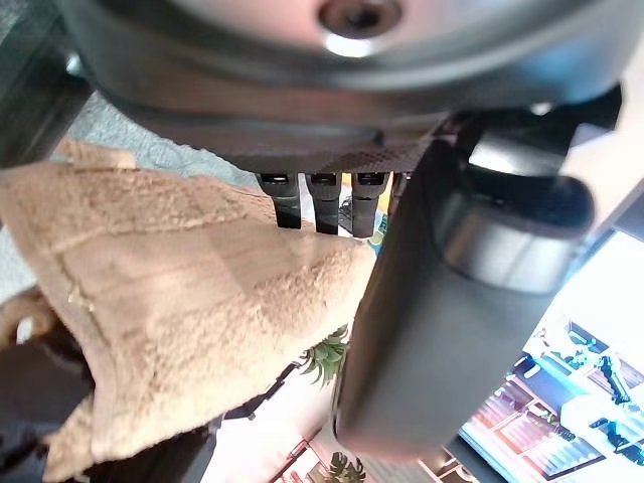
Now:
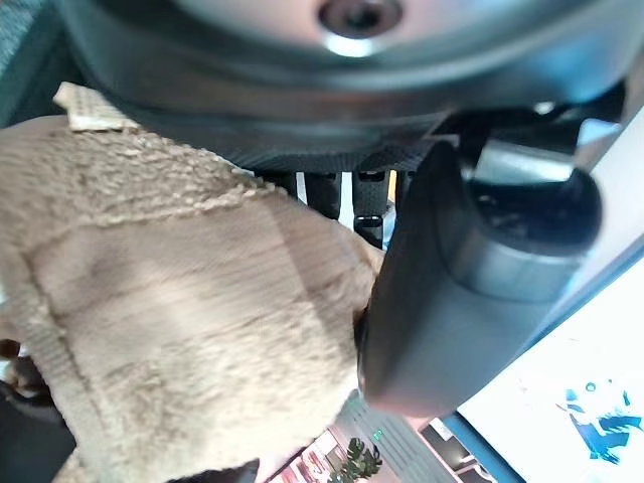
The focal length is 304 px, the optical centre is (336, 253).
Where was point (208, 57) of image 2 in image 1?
on the gripper
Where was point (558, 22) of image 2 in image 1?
on the gripper
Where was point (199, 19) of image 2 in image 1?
on the gripper
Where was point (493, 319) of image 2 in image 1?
on the gripper
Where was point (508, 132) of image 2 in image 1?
on the gripper
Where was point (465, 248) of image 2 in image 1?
on the gripper
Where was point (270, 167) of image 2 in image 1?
on the gripper
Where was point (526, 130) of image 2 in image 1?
on the gripper
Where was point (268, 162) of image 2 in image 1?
on the gripper
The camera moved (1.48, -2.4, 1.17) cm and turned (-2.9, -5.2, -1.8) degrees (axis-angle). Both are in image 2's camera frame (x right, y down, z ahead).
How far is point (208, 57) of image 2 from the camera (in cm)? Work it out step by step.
In image 1: it moves with the camera, so can't triangulate
Depth by eye: about 4.6 cm
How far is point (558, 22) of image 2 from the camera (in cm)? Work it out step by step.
In image 1: it moves with the camera, so can't triangulate
Depth by eye: about 3.9 cm
